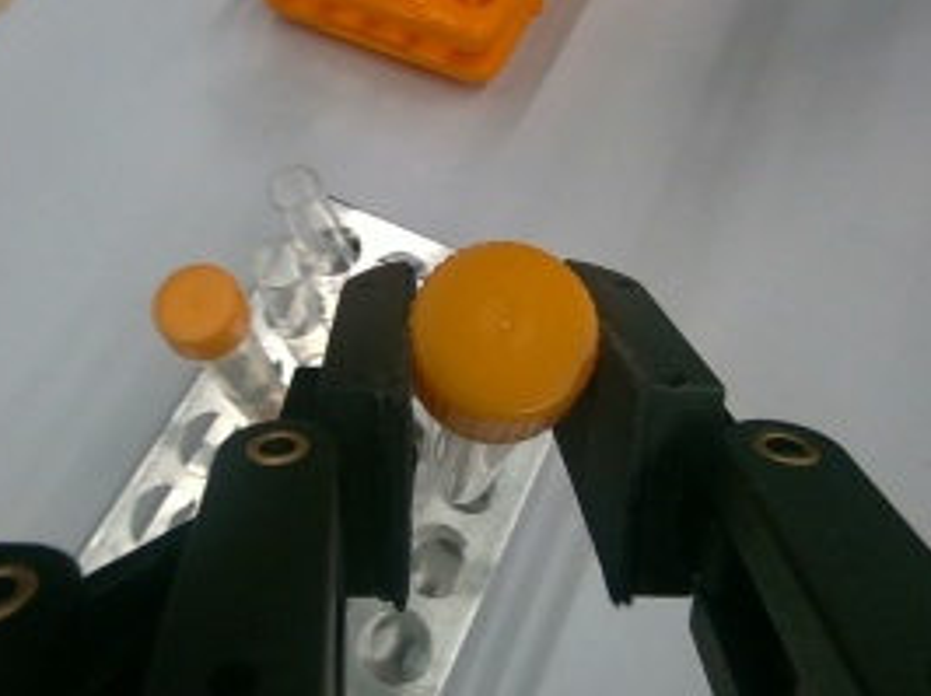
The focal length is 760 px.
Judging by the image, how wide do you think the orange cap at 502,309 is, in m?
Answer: 0.021 m
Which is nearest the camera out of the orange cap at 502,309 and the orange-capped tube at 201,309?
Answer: the orange cap
